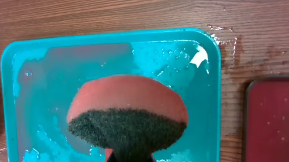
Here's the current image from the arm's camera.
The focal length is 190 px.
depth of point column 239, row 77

29cm

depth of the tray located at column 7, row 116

37cm

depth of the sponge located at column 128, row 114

7cm

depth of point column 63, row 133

36cm

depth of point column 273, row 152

29cm

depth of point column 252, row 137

29cm

